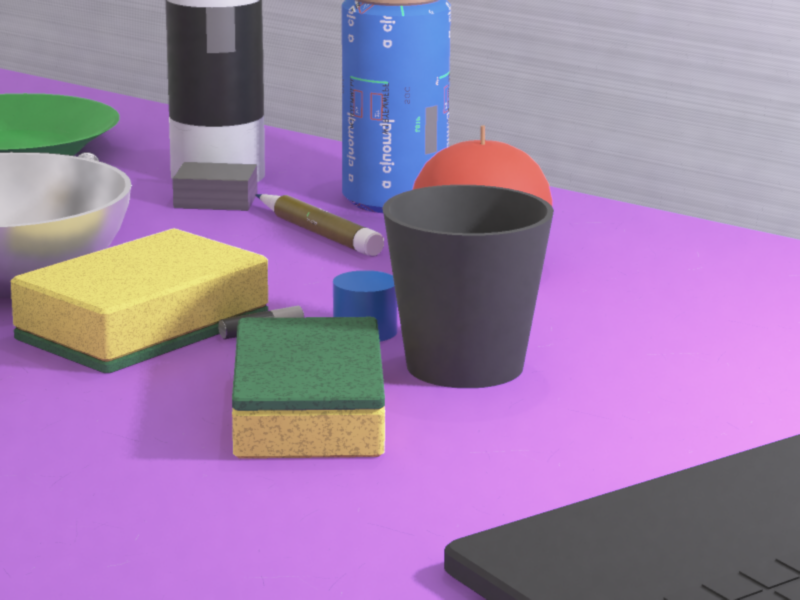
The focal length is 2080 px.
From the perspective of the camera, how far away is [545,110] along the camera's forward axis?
1.591 metres

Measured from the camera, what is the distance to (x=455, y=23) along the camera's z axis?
1621 millimetres

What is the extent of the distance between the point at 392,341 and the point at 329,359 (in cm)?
10.8

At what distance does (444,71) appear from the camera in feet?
4.061

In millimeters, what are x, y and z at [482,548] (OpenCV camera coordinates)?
(32, 97, 809)

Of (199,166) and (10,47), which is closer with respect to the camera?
(199,166)

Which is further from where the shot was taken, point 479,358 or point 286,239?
point 286,239

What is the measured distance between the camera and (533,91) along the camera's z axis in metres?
1.593

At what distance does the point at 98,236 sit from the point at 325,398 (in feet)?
0.785

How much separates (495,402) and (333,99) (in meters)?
0.776

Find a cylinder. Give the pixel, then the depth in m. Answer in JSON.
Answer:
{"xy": [367, 299], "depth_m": 1.042}

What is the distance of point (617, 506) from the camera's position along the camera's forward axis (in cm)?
84.5

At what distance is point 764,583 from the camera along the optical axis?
781 mm

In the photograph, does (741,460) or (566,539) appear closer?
(566,539)

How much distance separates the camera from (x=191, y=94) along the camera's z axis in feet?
4.213

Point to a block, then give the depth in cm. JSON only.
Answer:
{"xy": [215, 186], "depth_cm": 125.5}

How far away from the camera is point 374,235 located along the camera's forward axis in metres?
1.174

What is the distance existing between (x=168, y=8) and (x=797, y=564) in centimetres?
63.3

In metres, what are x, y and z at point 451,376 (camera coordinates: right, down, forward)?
(0.025, 0.037, 0.992)
